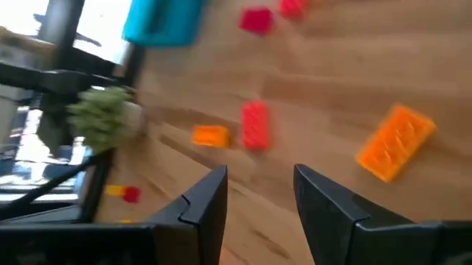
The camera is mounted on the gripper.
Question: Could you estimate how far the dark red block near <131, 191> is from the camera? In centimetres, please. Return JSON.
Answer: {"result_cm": 55}

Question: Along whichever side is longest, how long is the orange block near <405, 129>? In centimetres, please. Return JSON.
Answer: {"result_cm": 7}

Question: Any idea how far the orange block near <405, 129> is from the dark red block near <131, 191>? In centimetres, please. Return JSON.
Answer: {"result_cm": 54}

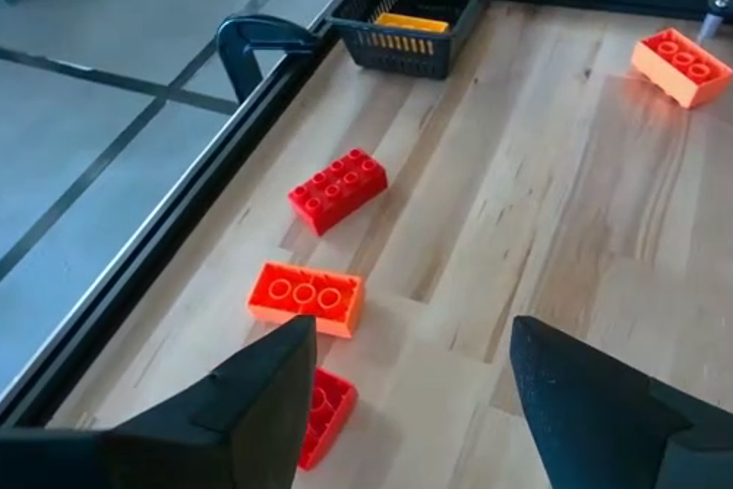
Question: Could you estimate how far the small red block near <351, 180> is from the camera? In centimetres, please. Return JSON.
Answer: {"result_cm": 33}

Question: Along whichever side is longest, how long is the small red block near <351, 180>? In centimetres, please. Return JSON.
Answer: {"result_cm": 6}

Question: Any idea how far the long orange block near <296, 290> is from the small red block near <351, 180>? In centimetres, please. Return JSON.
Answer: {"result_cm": 9}

